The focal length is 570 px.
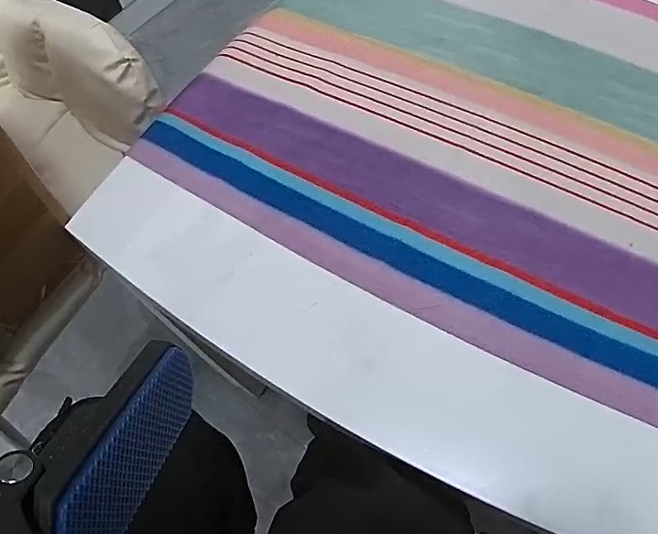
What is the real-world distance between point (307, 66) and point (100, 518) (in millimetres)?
478

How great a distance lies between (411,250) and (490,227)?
2.31 inches

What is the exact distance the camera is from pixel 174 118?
49.8 centimetres

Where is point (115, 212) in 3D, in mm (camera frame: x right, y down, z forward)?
(-184, -42, 460)

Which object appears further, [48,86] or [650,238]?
[48,86]

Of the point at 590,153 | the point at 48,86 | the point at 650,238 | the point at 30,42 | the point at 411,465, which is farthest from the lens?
the point at 48,86

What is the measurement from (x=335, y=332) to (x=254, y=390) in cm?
47.3

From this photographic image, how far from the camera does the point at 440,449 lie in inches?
12.90

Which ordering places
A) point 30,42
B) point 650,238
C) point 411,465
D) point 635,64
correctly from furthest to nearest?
point 30,42, point 635,64, point 650,238, point 411,465

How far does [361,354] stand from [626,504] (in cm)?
19.4

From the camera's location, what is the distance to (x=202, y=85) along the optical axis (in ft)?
1.679

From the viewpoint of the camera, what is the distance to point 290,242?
1.361ft

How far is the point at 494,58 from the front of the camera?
466 mm

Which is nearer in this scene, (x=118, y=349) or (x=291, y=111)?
(x=291, y=111)

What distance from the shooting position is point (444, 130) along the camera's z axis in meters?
0.437

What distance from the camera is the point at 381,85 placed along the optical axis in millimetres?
472

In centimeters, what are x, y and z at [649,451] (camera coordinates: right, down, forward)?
(19.0, 12.1, 29.6)

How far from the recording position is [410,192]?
415mm

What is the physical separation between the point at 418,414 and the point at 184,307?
0.183 meters

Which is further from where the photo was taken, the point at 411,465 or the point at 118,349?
the point at 118,349

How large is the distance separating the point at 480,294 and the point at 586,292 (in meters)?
0.072

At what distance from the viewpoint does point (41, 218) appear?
0.439 meters

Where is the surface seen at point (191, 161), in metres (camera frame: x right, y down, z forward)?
(-0.119, -0.087, 0.469)
